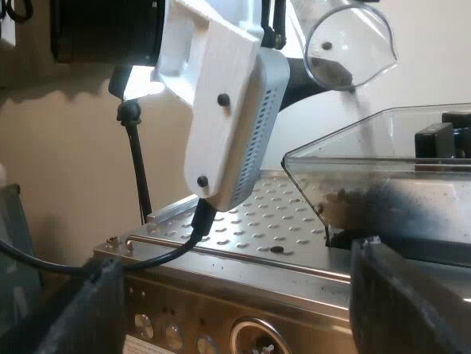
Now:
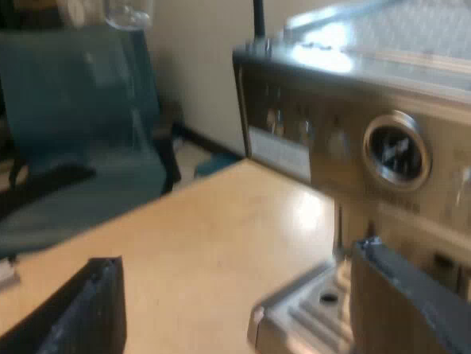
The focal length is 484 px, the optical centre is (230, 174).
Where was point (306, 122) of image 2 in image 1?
[173, 326]
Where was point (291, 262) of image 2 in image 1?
out of view
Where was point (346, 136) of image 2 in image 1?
[213, 340]
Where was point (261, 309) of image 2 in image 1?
out of view
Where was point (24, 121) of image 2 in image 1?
out of view
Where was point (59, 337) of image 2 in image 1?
on the gripper
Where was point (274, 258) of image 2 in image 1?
out of view
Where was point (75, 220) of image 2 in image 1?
out of view
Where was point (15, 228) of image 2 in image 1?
out of view
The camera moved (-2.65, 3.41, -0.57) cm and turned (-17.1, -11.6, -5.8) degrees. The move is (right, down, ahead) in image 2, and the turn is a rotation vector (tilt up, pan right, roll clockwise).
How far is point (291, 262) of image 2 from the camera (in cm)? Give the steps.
Same point in image 1: out of view, so can't triangulate
Depth ≈ 63.6 cm
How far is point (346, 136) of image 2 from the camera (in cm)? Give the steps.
Same point in image 1: (213, 340)
Lens distortion: small
With the camera's turn undone = (213, 340) rotated by (17.1, 11.6, 5.8) degrees = (302, 193)
Parallax in y = 193 − 136 = 57 px
Pixels from centre = 193 − 174 = 19 px
Depth = (focal length × move down − pixels from centre × move ahead) / parallax = (484 × 3.41 − 19 × (-0.57)) / 57 = (1650.44 − (-10.83)) / 57 = 1661.27 / 57 = 29.1 cm
